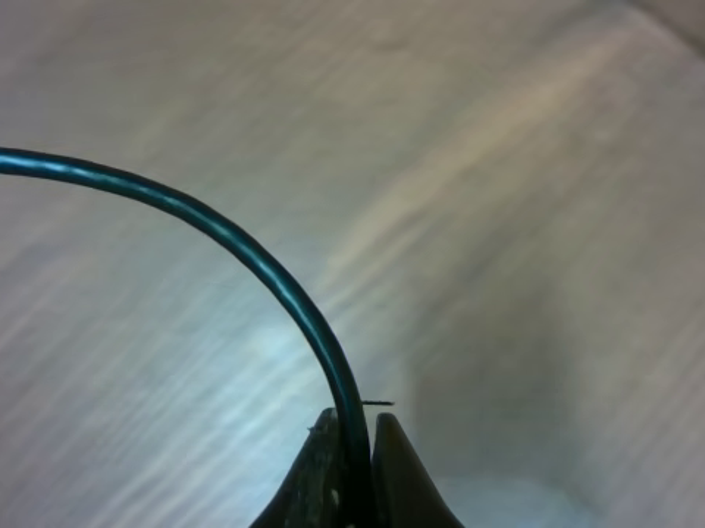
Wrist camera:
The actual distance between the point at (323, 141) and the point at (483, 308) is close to 12.4 cm.
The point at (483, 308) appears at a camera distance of 24.4 cm.
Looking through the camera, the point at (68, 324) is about 24.7 cm away.
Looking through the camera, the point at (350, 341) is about 24.2 cm away.
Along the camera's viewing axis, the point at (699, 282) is 24.3 cm out.
